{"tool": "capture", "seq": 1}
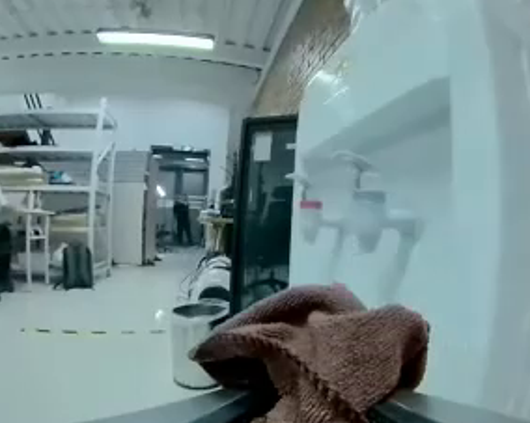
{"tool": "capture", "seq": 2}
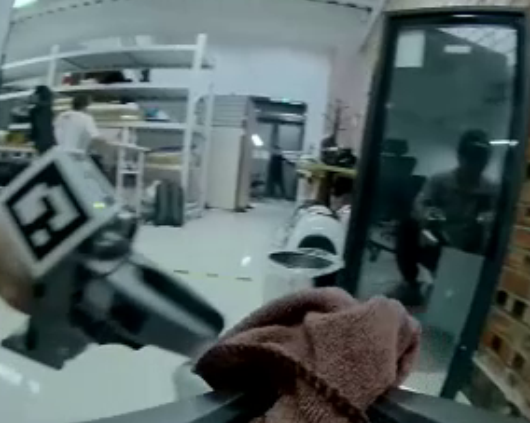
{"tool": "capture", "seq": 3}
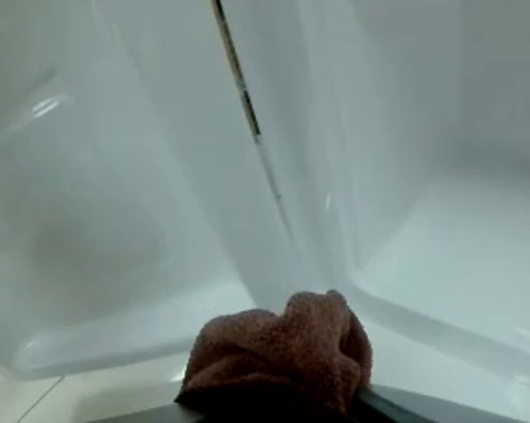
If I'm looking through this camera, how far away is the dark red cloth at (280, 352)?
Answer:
0.081 meters
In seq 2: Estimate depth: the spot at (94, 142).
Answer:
2.337 meters
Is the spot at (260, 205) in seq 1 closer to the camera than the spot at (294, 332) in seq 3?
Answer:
No
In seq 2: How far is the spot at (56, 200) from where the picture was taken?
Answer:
0.171 meters
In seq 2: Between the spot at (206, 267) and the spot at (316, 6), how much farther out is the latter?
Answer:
1.465 meters
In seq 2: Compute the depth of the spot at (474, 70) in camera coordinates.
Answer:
0.517 meters
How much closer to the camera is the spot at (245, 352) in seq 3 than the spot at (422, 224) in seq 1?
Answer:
0.106 meters
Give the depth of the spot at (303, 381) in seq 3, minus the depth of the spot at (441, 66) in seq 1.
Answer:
-0.067 meters
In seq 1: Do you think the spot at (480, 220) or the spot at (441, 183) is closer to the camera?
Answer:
The spot at (480, 220)
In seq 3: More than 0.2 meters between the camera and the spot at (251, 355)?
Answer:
No
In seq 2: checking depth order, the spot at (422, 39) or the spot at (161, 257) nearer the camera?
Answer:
The spot at (422, 39)
